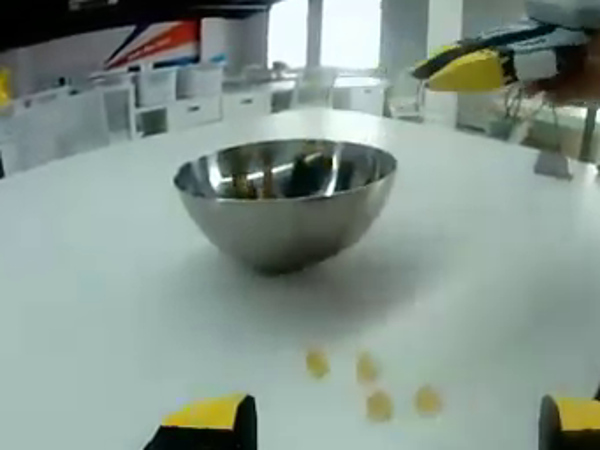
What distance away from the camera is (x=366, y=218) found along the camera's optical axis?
28.2cm

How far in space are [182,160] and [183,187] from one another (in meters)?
0.46

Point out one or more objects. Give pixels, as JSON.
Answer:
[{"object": "bowl", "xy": [285, 197]}]

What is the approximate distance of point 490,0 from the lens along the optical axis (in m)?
3.84

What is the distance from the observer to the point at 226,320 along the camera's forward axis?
0.27m

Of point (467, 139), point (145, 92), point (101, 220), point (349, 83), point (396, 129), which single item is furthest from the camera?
point (349, 83)

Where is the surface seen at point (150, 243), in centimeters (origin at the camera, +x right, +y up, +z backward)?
(-17.4, -2.1, -40.4)

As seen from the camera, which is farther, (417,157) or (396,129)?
(396,129)

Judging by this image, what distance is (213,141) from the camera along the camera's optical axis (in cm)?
90.4

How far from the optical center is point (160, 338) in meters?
0.26

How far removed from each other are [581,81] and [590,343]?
212 mm

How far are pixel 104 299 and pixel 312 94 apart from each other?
2657mm

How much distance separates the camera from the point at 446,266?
0.32 metres

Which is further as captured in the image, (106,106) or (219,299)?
(106,106)

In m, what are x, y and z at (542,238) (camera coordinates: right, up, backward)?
(0.266, -0.016, -0.350)

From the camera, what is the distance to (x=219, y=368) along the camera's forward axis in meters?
0.23

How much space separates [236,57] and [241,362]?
7468 mm

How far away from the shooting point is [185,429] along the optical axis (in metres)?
0.09
